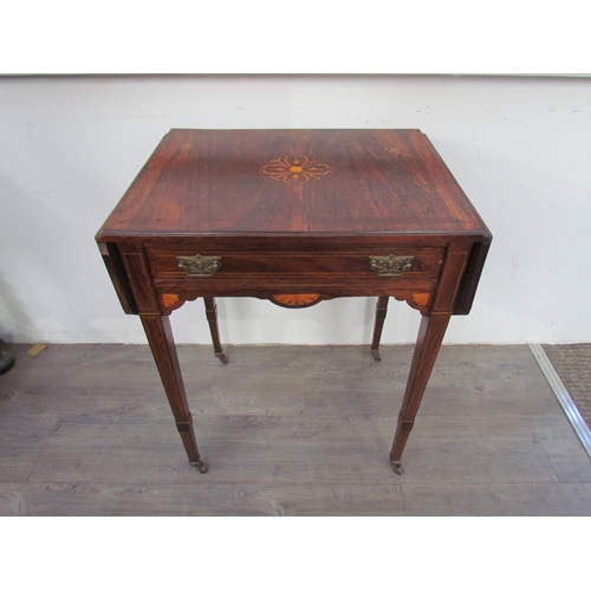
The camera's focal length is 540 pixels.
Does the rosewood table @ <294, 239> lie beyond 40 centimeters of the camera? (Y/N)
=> Y
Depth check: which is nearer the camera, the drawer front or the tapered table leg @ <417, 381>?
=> The drawer front
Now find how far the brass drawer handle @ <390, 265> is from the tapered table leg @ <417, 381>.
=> ~29.0 centimeters
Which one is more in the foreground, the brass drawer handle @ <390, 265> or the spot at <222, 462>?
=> The brass drawer handle @ <390, 265>
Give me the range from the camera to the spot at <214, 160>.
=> ~98.9 centimeters
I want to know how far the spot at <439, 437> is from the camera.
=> ~131.0 centimeters
